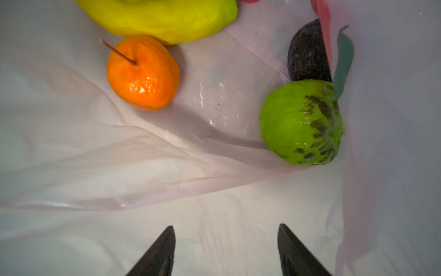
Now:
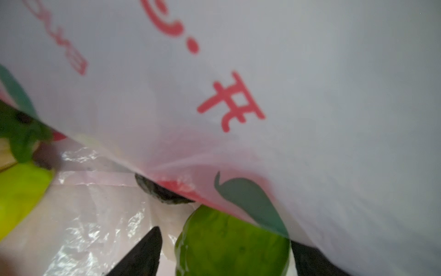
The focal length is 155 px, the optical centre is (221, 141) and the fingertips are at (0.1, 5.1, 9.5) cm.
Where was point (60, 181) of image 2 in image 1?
[229, 31]
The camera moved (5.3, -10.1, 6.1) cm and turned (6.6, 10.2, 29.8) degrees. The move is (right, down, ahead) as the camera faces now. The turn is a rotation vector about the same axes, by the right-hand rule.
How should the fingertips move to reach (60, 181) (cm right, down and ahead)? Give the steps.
Same point in image 1: (229, 31)
Lens distortion: small, but non-square pixels can throw off triangulation
Depth ~ 11.7 cm
Right of the camera ~ -12.2 cm
Down from the camera ~ 2.8 cm
From the fingertips = (right, down, depth) - fingertips = (-12.2, 2.8, 11.7) - (0.1, 5.1, 9.5) = (-12.3, -2.3, 2.2) cm
Is that point where the fingertips would close? no
